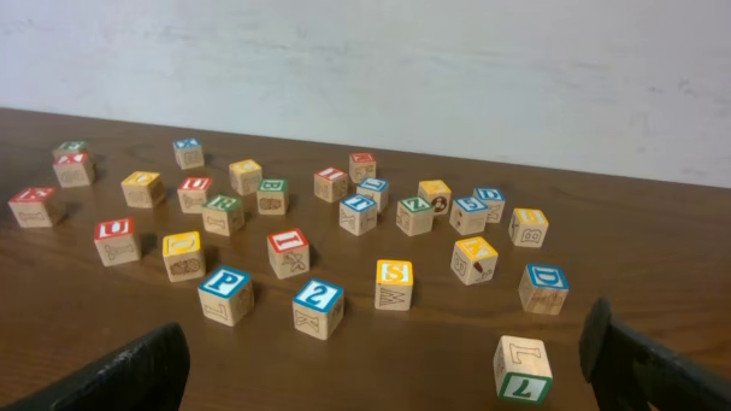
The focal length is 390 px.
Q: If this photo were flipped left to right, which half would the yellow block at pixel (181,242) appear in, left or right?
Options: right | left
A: right
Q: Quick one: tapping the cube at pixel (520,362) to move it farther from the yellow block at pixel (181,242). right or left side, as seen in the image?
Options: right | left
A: left
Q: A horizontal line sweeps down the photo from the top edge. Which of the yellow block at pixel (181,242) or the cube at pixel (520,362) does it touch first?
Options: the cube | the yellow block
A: the yellow block
